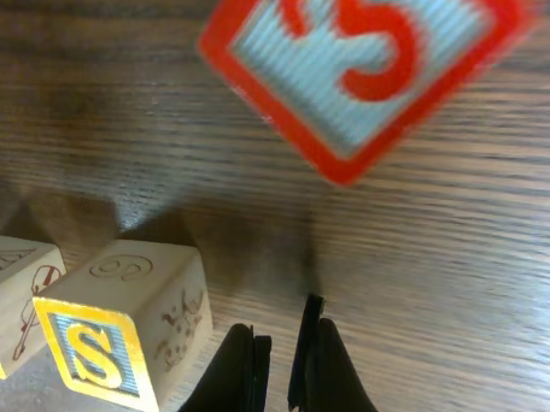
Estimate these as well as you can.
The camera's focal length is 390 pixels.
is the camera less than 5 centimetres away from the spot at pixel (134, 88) no
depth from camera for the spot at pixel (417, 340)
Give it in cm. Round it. about 10 centimetres
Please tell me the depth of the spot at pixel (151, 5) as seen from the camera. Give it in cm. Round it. about 9 centimetres
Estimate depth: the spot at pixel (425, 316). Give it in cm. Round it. about 9 centimetres
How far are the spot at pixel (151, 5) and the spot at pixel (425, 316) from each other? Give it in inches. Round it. about 4 inches
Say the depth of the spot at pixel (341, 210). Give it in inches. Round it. about 4 inches
